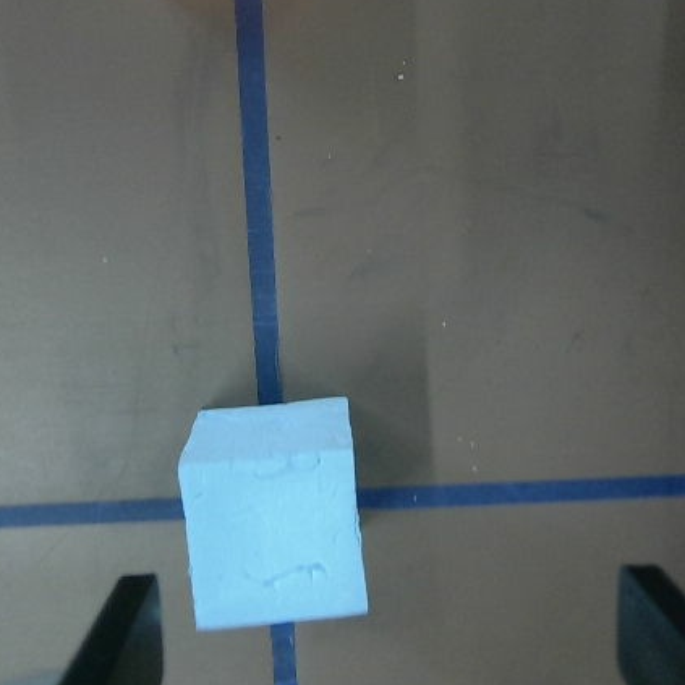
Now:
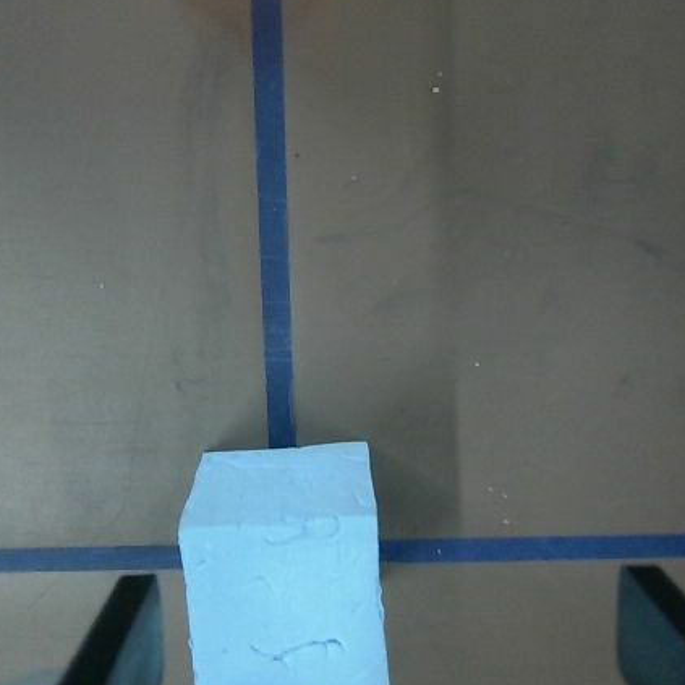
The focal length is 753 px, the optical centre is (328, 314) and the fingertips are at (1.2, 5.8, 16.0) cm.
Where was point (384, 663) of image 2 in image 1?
[363, 584]
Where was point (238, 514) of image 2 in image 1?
[231, 452]
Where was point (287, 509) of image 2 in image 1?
[274, 448]
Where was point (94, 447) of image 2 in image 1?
[100, 408]
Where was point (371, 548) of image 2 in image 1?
[349, 479]
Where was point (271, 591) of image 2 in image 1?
[261, 521]
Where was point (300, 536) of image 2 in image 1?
[285, 470]
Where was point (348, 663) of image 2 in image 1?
[331, 586]
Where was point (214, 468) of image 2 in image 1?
[209, 422]
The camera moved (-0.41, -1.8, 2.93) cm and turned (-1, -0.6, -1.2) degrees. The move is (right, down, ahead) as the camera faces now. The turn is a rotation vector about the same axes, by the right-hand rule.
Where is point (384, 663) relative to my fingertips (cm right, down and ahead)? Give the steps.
Same point in image 1: (363, 584)
Lens distortion: small
Without the rotation = (363, 584) rotated by (1, 0.6, 1.2) degrees = (365, 570)
Disparity in y = 570 - 663 = -93 px
Pixels from centre = 570 - 314 = 256 px
Depth = (focal length * move down - pixels from centre * move ahead) / disparity = (753 * (-1.8) - 256 * 2.93) / (-93) = (-1355.4 - 750.08) / (-93) = -2105.48 / (-93) = 22.6 cm
Right of the camera = (x - centre x) * depth / focal length = (384 - 328) * 22.6 / 753 = 1.7 cm
Down from the camera = (y - centre y) * depth / focal length = (663 - 314) * 22.6 / 753 = 10.5 cm
From the fingertips = (right, down, depth) - fingertips = (1.7, 10.5, 22.6) - (1.2, 5.8, 16.0) = (0.5, 4.7, 6.6) cm
If I closed now, would that point be between the fingertips? no
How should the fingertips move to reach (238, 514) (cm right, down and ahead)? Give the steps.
Same point in image 1: (231, 452)
Lens distortion: small
Without the rotation = (231, 452) rotated by (1, 0.6, 1.2) degrees = (237, 436)
Disparity in y = 436 - 514 = -78 px
Pixels from centre = 436 - 314 = 122 px
Depth = (focal length * move down - pixels from centre * move ahead) / disparity = (753 * (-1.8) - 122 * 2.93) / (-78) = (-1355.4 - 357.46) / (-78) = -1712.86 / (-78) = 22.0 cm
Right of the camera = (x - centre x) * depth / focal length = (238 - 328) * 22.0 / 753 = -2.6 cm
Down from the camera = (y - centre y) * depth / focal length = (514 - 314) * 22.0 / 753 = 5.8 cm
From the fingertips = (right, down, depth) - fingertips = (-2.6, 5.8, 22.0) - (1.2, 5.8, 16.0) = (-3.8, 0.0, 6.0) cm
If I closed now, would that point be between the fingertips? no
